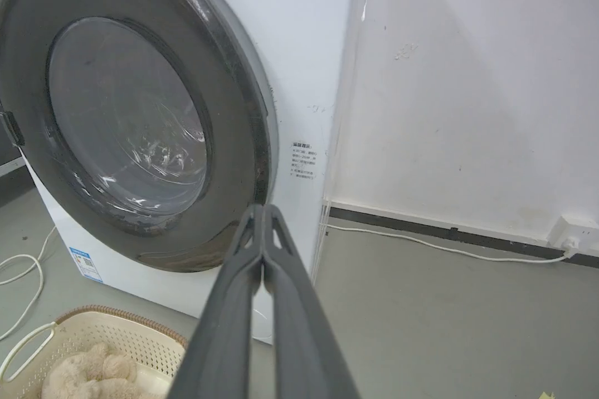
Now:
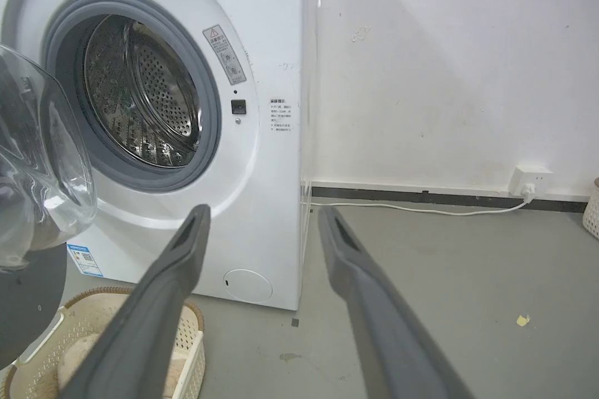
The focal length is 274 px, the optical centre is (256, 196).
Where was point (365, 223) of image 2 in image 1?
[383, 256]
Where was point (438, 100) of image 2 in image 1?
[484, 133]
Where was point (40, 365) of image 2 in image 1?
[25, 382]
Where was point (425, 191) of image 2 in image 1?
[454, 229]
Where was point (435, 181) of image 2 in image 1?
[466, 219]
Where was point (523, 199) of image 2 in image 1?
[563, 252]
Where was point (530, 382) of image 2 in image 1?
out of view
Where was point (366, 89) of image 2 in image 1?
[403, 113]
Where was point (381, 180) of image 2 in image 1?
[407, 210]
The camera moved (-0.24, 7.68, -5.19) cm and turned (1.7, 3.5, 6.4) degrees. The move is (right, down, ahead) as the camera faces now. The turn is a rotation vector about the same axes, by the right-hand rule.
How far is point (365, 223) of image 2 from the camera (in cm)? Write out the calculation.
Match in image 1: (383, 256)
Lens distortion: small
Without the rotation = (383, 256) rotated by (-1.7, -3.5, -6.4) degrees = (370, 249)
Disparity in y = 249 − 223 = 26 px
Pixels from centre = 249 − 196 = 53 px
Depth = (focal length × move down − pixels from centre × move ahead) ÷ disparity = (274 × 7.68 − 53 × (-5.19)) ÷ 26 = (2104.32 − (-275.07)) ÷ 26 = 2379.39 ÷ 26 = 91.5 cm
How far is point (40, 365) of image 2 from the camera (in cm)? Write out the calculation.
Match in image 1: (25, 382)
Lens distortion: too large to triangulate
Depth ≈ 45.9 cm
